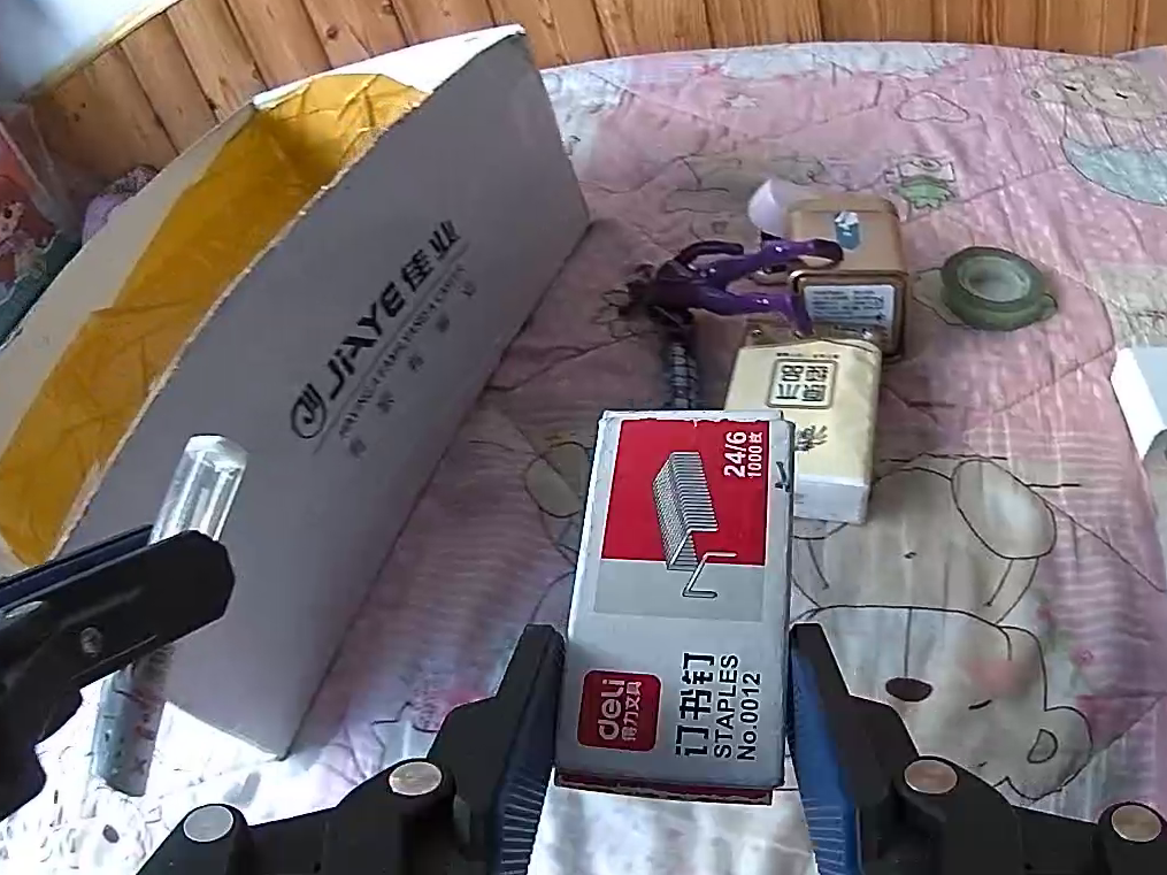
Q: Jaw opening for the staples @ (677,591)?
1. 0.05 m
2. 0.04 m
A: 2
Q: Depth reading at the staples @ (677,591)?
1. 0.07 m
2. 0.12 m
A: 2
